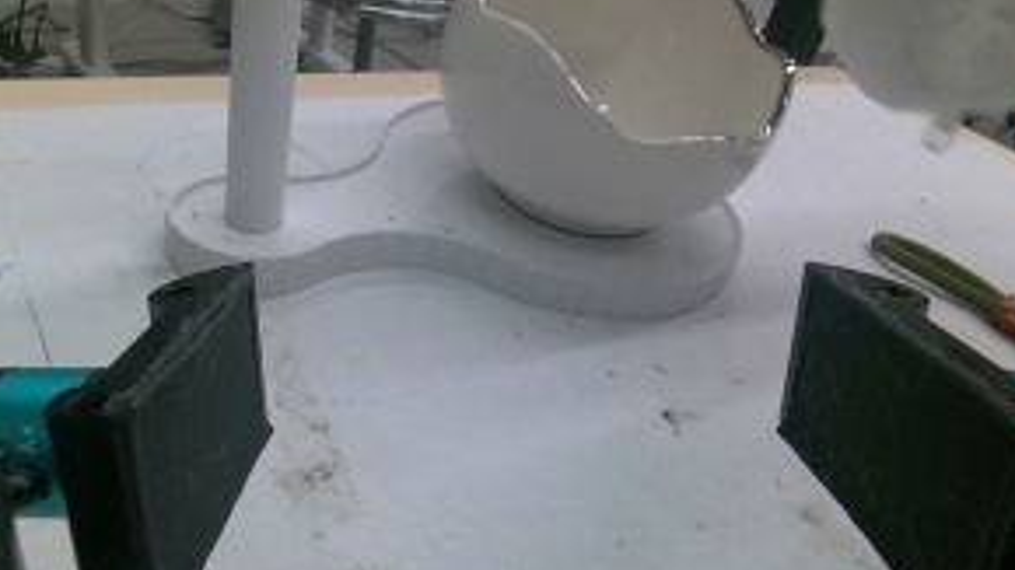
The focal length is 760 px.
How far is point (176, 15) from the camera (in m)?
2.200
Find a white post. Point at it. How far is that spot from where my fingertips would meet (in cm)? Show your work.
Where the fingertips would meet: at (523, 354), depth ≈ 11.4 cm
White post: at (253, 110), depth ≈ 24.1 cm
Ahead = object depth - fingertip depth = 24.1 - 11.4 = 12.7 cm
Right of the fingertips ≈ -7.5 cm
Down from the fingertips ≈ -6.9 cm
Total distance = sqrt(ahead^2 + right^2 + down^2) = sqrt(12.7^2 + (-7.5)^2 + (-6.9)^2) = 16.3 cm
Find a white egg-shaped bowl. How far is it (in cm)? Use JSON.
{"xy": [614, 75], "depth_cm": 35.0}
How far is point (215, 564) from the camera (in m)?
0.177
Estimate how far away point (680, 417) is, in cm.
25.5
